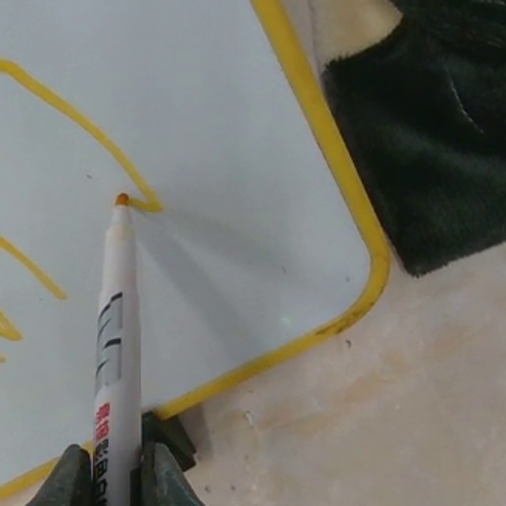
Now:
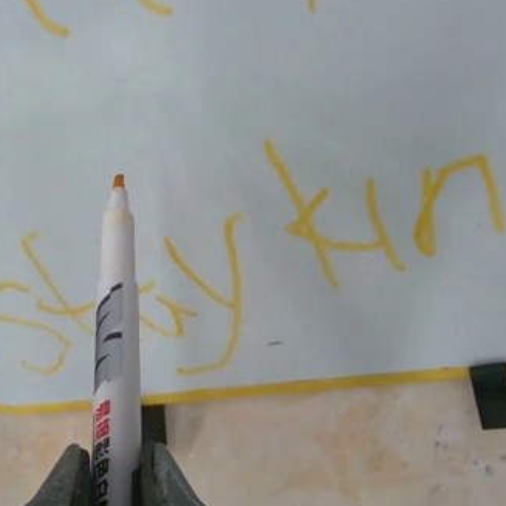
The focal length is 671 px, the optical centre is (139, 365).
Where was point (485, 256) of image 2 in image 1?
[67, 322]
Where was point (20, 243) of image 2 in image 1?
out of view
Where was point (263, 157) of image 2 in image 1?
out of view
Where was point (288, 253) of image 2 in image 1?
out of view
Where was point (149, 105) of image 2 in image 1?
out of view
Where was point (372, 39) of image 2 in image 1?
out of view
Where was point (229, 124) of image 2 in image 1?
out of view
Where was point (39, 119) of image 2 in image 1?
out of view
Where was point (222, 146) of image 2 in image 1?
out of view
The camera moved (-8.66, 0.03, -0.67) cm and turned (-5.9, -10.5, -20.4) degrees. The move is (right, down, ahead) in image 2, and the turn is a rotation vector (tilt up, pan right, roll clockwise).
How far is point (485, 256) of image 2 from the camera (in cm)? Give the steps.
In image 1: (67, 322)
Lens distortion: small
With the camera's turn undone = (67, 322) rotated by (5.9, 10.5, 20.4) degrees = (220, 252)
Disparity in x = 220 - 485 = -265 px
Pixels from centre = 220 - 139 = 81 px
Depth = (focal length * move right - pixels from centre * move ahead) / disparity = (671 * (-8.66) - 81 * (-0.67)) / (-265) = (-5810.86 - (-54.27)) / (-265) = -5756.59 / (-265) = 21.7 cm
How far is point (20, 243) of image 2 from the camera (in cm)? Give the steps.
In image 1: out of view, so can't triangulate
Estimated depth: about 27.0 cm
